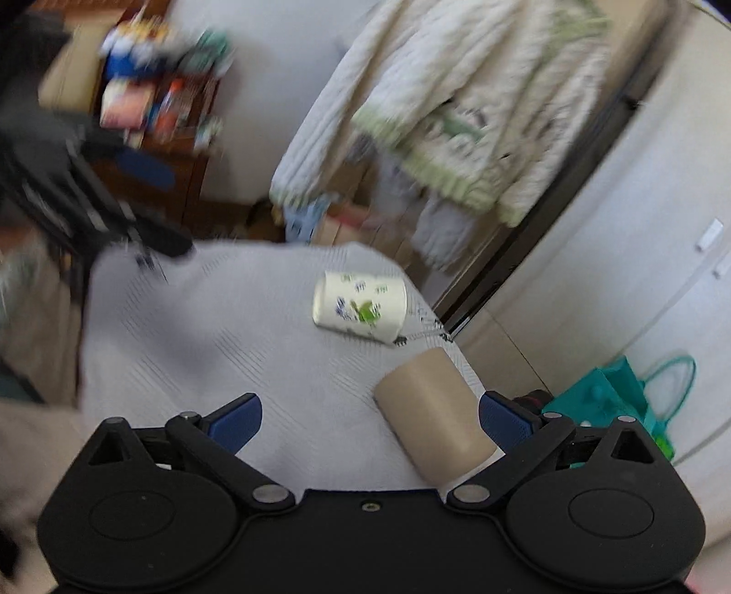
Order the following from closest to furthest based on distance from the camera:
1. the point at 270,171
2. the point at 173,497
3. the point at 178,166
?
the point at 173,497 < the point at 178,166 < the point at 270,171

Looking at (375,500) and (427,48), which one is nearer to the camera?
(375,500)

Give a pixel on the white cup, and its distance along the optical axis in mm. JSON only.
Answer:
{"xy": [361, 310], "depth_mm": 317}

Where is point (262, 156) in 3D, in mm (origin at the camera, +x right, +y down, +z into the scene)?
(-458, -697, 1289)

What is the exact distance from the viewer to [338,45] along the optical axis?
101.2cm

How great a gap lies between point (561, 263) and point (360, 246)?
0.564m

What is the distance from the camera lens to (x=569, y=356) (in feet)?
2.468

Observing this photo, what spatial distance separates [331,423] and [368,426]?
3.6 centimetres

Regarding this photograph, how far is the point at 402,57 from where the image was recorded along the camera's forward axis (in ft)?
1.603

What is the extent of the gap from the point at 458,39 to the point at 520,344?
29.33 inches

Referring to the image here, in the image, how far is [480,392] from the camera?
38.8 cm

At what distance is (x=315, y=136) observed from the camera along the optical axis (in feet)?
2.544

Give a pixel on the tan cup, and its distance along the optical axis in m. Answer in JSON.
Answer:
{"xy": [437, 418], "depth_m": 0.252}

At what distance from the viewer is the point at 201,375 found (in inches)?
9.66

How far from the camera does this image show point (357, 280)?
326mm

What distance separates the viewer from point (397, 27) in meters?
0.604

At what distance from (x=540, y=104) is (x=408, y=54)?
312 mm

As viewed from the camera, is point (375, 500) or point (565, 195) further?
point (565, 195)

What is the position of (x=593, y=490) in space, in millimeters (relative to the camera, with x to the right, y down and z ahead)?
(42, 32, 47)
